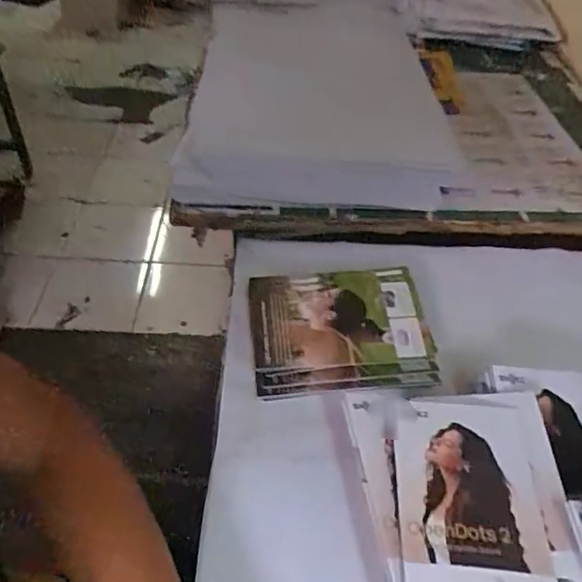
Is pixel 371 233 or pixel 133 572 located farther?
pixel 371 233

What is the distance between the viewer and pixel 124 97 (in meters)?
2.694

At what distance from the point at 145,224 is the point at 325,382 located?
1.606 metres

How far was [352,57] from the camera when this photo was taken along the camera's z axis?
3.283ft

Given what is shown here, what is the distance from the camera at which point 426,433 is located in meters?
0.415

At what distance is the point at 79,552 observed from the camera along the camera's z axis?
0.373 m

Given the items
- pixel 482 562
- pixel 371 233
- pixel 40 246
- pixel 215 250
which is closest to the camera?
pixel 482 562

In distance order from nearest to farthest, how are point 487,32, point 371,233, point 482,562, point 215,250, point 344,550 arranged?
point 482,562 < point 344,550 < point 371,233 < point 487,32 < point 215,250

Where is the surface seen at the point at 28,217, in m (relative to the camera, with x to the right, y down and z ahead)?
(-0.999, -0.279, 2.034)

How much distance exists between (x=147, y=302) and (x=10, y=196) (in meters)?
0.757

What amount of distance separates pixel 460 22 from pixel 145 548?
43.42 inches

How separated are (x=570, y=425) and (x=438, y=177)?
0.345 m

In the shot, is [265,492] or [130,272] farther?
[130,272]

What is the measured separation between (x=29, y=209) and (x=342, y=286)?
184.7 cm

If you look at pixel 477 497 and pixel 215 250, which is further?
pixel 215 250

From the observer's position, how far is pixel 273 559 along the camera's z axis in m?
0.419

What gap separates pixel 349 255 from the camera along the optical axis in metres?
0.686

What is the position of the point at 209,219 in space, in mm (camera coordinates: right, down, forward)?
(-100, -89, 660)

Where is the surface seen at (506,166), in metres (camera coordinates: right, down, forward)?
(0.311, -0.180, 0.772)

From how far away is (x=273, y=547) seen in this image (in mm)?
424

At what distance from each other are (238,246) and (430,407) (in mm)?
339

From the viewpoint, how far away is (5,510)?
1.219 feet

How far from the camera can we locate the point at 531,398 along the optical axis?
445 millimetres
